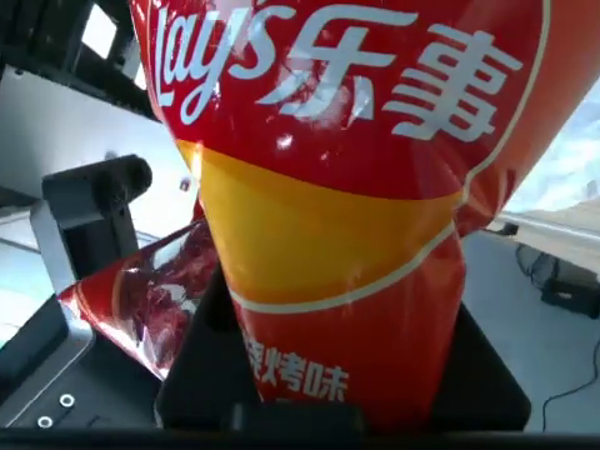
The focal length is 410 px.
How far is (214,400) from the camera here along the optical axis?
0.224 ft

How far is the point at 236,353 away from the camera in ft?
0.248

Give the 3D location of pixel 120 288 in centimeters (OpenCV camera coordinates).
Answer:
(-5.1, 1.8, 11.4)

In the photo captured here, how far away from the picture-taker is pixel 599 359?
3.805 feet

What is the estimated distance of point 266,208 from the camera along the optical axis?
61mm

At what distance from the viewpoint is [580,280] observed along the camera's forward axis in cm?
128.7

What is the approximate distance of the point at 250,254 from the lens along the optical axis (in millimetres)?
64

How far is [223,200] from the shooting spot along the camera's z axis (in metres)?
0.064

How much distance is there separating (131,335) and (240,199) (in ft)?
0.222

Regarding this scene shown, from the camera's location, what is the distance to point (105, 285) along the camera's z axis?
0.118 meters

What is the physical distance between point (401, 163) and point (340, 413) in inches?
1.46

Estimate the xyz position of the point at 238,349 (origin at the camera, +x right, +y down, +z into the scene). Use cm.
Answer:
(-1.2, 2.3, 7.6)

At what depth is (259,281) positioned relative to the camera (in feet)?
0.211

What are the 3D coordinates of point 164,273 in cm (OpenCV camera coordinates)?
(-3.7, 1.3, 11.0)
